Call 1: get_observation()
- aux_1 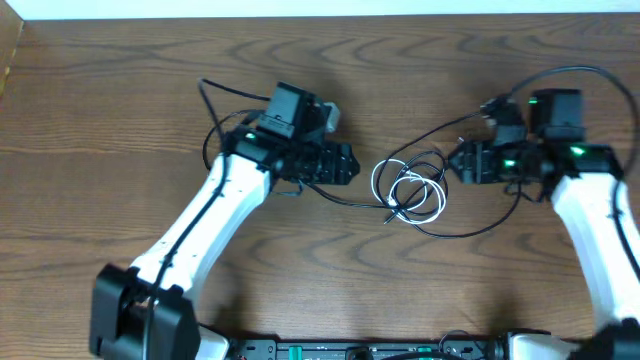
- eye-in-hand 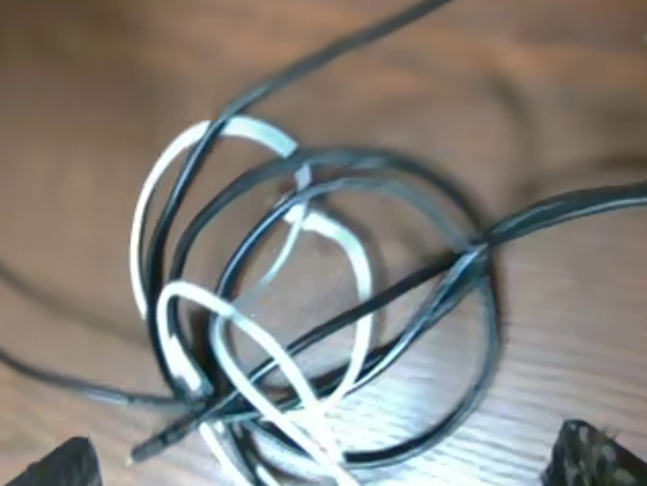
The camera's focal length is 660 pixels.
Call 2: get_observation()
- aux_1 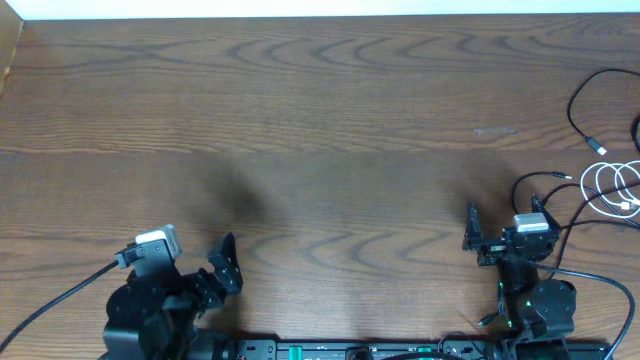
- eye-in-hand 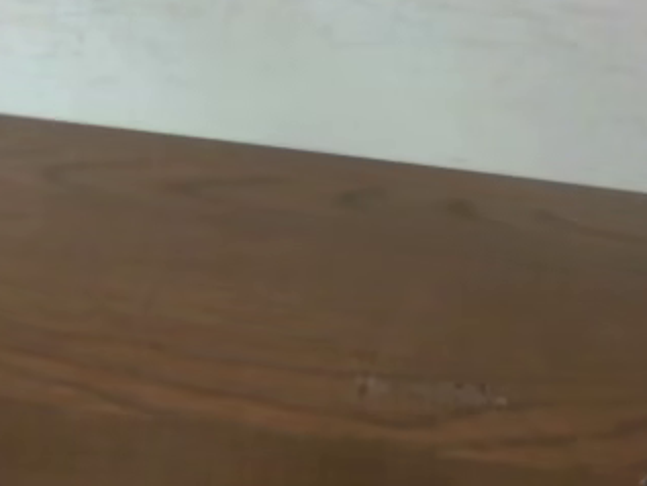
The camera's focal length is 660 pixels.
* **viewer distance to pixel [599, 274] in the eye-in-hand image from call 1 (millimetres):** 221
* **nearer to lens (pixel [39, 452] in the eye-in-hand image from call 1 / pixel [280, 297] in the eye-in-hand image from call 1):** pixel [280, 297] in the eye-in-hand image from call 1
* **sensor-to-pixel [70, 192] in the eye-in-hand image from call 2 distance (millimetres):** 498
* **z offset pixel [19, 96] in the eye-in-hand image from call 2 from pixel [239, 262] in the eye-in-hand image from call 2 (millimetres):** 161
